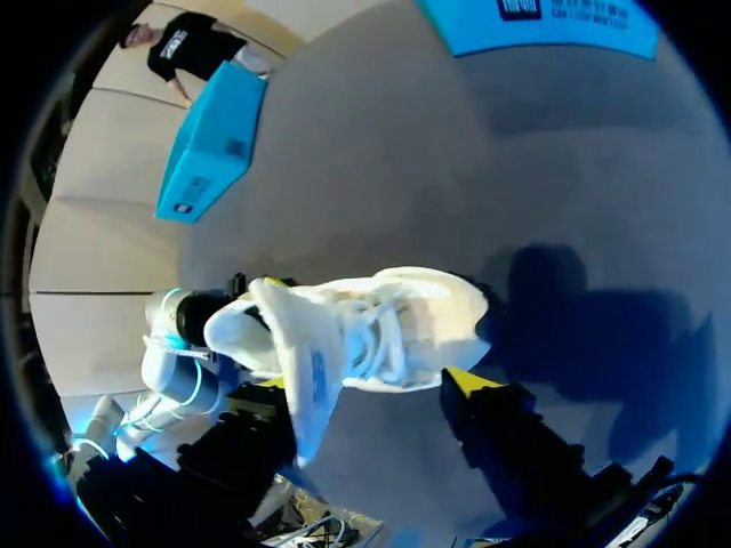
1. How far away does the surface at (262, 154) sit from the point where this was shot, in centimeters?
36.5cm
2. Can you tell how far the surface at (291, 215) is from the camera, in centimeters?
31.0cm
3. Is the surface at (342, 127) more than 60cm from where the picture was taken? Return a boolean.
false
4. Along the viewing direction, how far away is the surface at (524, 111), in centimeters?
16.2cm
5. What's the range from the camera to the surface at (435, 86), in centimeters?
20.6cm
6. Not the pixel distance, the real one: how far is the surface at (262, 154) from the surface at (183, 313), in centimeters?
31.3cm
